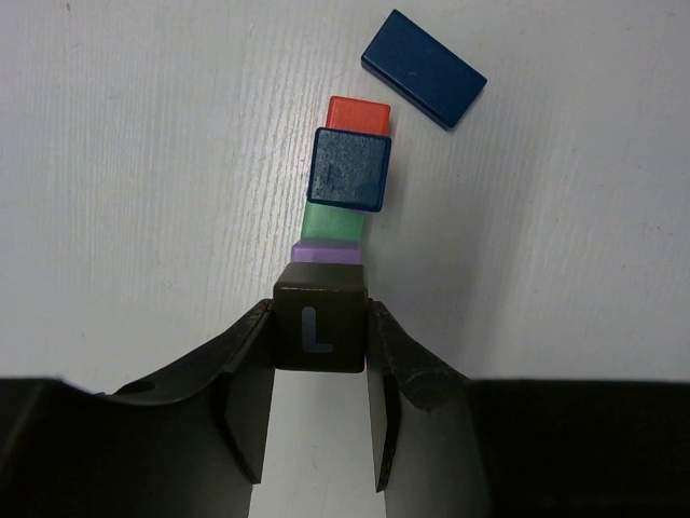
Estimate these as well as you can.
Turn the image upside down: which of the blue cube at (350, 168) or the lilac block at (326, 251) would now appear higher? The lilac block
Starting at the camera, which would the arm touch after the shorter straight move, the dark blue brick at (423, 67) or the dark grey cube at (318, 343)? The dark grey cube
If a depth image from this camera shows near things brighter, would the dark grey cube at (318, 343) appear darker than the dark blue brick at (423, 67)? No
